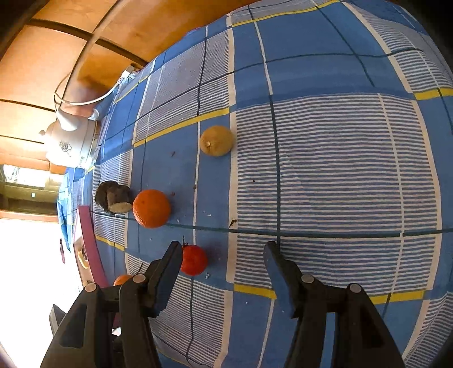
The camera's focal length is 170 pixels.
Prompt: Can I get the width of the small yellow-brown fruit?
A: 0.8 cm
B: 1.5 cm
C: 5.2 cm
D: 2.8 cm
Response: D

Prompt: Say the depth of the tomato.
A: 49.6 cm
B: 13.2 cm
C: 25.5 cm
Response: B

Prompt: what is distance of the small yellow-brown fruit to the camera
A: 2.7 cm
B: 5.9 cm
C: 12.9 cm
Response: C

Prompt: What's the distance between the small yellow-brown fruit at pixel (217,140) and the tomato at pixel (194,259)?
A: 3.0 cm
B: 9.5 cm
C: 4.4 cm
D: 6.5 cm
Response: B

